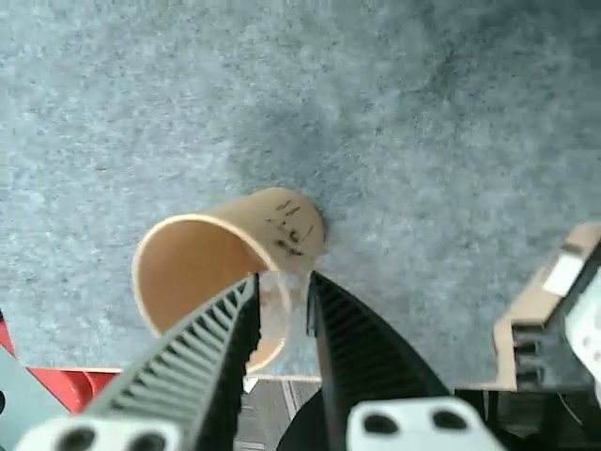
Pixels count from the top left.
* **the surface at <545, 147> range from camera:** 191 millimeters.
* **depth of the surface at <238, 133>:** 227 millimeters.
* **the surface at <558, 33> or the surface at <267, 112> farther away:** The surface at <267, 112>.
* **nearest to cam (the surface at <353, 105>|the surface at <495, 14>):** The surface at <495, 14>.
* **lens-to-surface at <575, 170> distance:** 191 millimeters.
